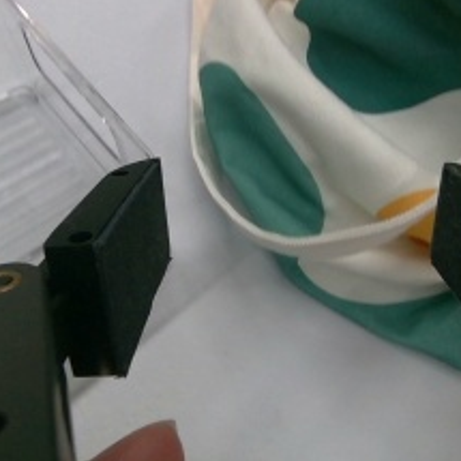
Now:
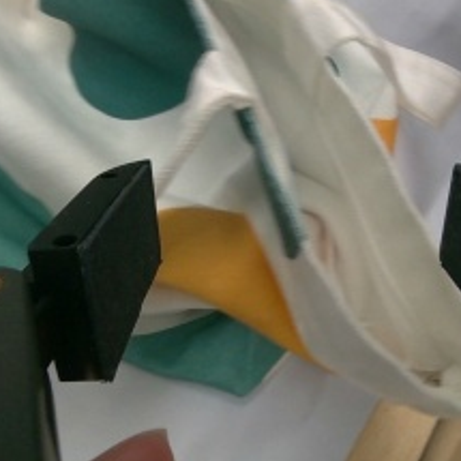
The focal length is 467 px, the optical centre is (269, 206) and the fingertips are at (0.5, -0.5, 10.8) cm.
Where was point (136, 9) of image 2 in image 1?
[393, 17]
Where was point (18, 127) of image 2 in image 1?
[319, 104]
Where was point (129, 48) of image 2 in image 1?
[379, 52]
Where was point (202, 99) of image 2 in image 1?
out of view
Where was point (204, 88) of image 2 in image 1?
out of view
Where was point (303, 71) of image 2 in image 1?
out of view
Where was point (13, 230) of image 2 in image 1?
[279, 196]
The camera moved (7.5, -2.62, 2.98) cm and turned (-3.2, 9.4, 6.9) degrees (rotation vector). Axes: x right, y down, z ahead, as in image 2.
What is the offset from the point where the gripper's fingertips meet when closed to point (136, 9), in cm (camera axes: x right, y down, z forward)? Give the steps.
In image 1: (393, 17)
Lens distortion: small
Without the rotation = (393, 17) rotated by (3.2, -9.4, -6.9) degrees = (291, -18)
Disparity in x = 291 - 136 = 155 px
Pixels from centre = 291 - 269 = 22 px
Depth = (focal length * move right - pixels from centre * move ahead) / disparity = (467 * 7.5 - 22 * 2.98) / 155 = (3502.5 - 65.56) / 155 = 3436.94 / 155 = 22.2 cm
Right of the camera = (x - centre x) * depth / focal length = (136 - 269) * 22.2 / 467 = -6.3 cm
Down from the camera = (y - centre y) * depth / focal length = (9 - 206) * 22.2 / 467 = -9.4 cm
Offset = (right, down, depth) - fingertips = (-6.3, -9.4, 22.2) - (0.5, -0.5, 10.8) = (-6.8, -8.9, 11.4) cm
Between the fingers? no
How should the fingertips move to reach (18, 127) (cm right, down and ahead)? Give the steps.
In image 1: (319, 104)
Lens distortion: small
Without the rotation = (319, 104) rotated by (3.2, -9.4, -6.9) degrees = (228, 76)
Disparity in x = 228 - 18 = 210 px
Pixels from centre = 228 - 269 = -41 px
Depth = (focal length * move right - pixels from centre * move ahead) / disparity = (467 * 7.5 - (-41) * 2.98) / 210 = (3502.5 - (-122.18)) / 210 = 3624.68 / 210 = 17.3 cm
Right of the camera = (x - centre x) * depth / focal length = (18 - 269) * 17.3 / 467 = -9.3 cm
Down from the camera = (y - centre y) * depth / focal length = (127 - 206) * 17.3 / 467 = -2.9 cm
Offset = (right, down, depth) - fingertips = (-9.3, -2.9, 17.3) - (0.5, -0.5, 10.8) = (-9.8, -2.4, 6.5) cm
Between the fingers? no
